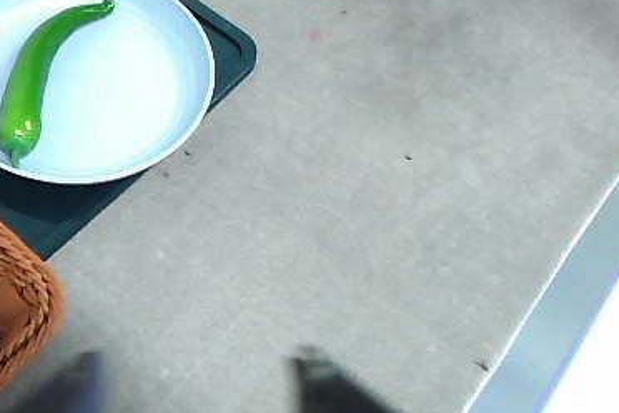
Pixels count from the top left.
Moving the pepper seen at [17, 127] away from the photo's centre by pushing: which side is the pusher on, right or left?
right

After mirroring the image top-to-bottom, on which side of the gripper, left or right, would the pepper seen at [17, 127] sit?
left

